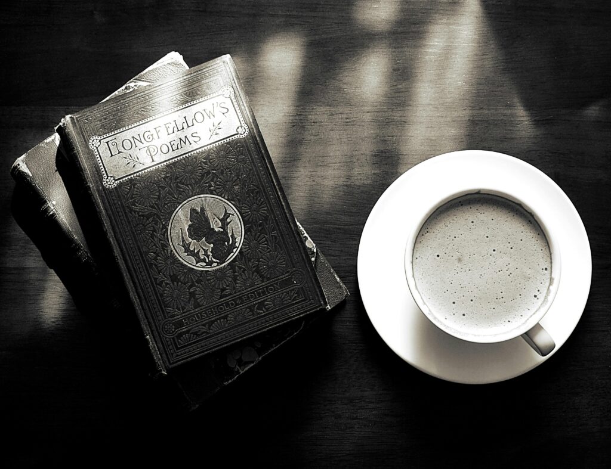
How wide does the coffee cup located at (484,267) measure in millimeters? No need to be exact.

roughly 100 millimeters

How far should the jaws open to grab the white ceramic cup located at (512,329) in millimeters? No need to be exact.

Somewhere near 94 millimeters.

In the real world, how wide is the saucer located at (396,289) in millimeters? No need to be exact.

Best guess: 157 millimeters.

